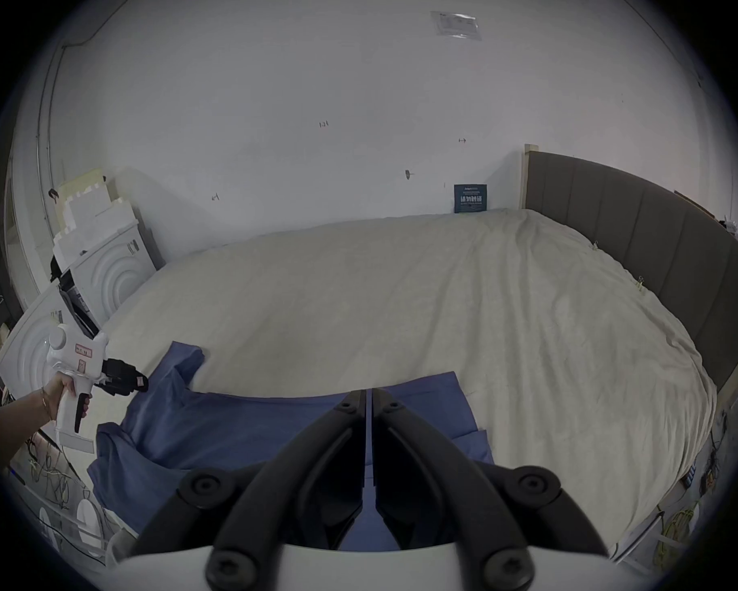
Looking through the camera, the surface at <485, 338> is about 342 mm away.
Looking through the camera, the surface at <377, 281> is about 520 mm away.
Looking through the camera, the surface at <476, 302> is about 413 mm away.
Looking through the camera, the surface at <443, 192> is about 986 mm away.
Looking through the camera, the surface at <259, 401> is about 298 mm away.
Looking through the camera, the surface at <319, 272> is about 597 mm away.
